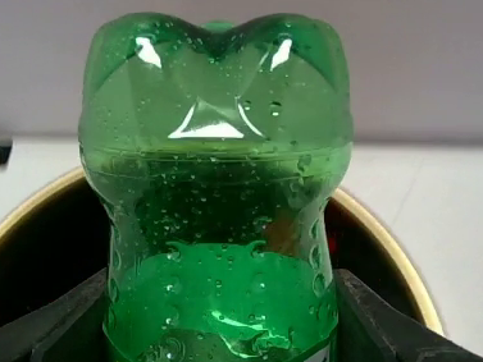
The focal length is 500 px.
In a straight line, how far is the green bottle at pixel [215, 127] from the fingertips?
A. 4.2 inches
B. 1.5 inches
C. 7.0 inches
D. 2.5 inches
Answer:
D.
